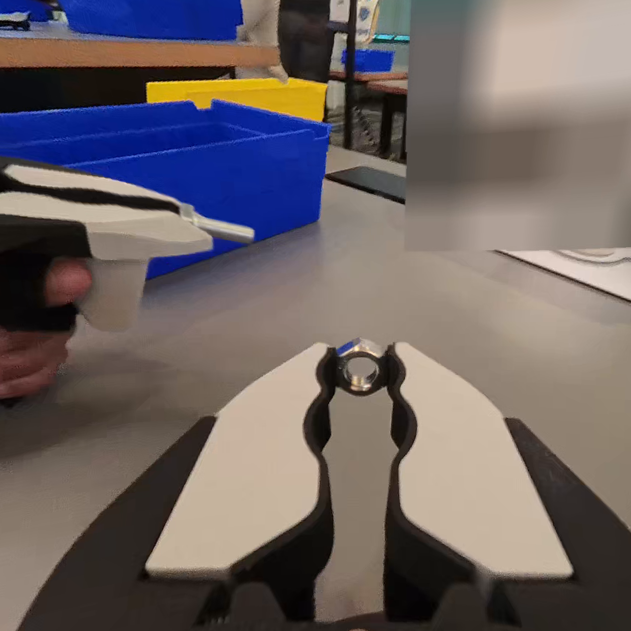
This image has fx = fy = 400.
Prompt: How much distance separates the camera from the surface at (22, 187)?
Response: That's 21.5 cm.

Prompt: Can you tell if the surface at (553, 507) is closer to the camera than the surface at (25, 472)? (yes/no)
Response: yes

Prompt: Which of the surface at (302, 245) and the surface at (218, 49) is at the greater distance from the camera?
Response: Probably the surface at (218, 49).

Prompt: Tell me: the surface at (152, 255) or the surface at (203, 432), which is nearer the camera?
Response: The surface at (203, 432), I think.

Prompt: Tell me how far it is between the surface at (203, 432) and the surface at (25, 472).
Response: About 18.7 cm apart.

